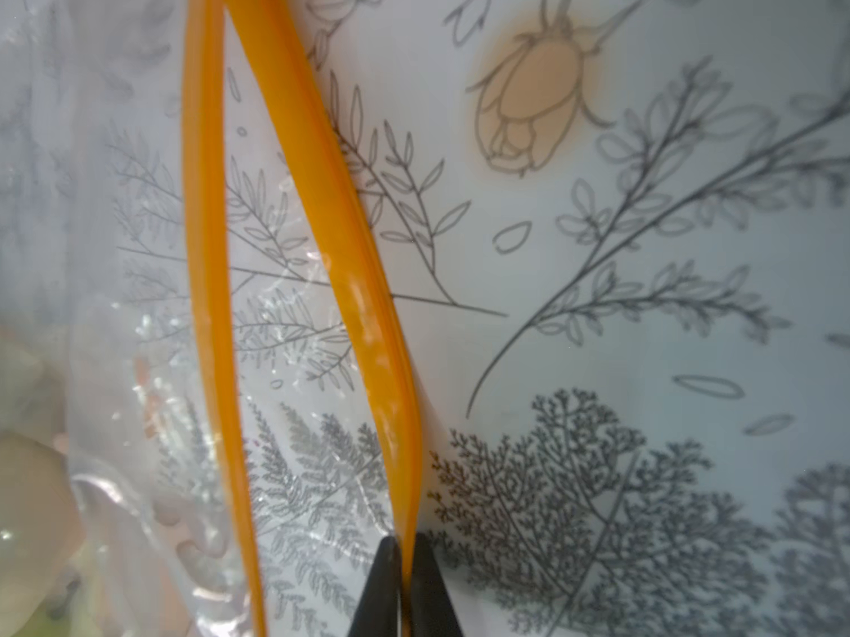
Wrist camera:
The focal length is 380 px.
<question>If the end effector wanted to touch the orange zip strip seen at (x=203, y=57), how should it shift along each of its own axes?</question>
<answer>left: 4.8 centimeters, up: 10.4 centimeters, forward: 4.7 centimeters</answer>
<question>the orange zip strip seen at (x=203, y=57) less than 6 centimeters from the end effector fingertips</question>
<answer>no</answer>
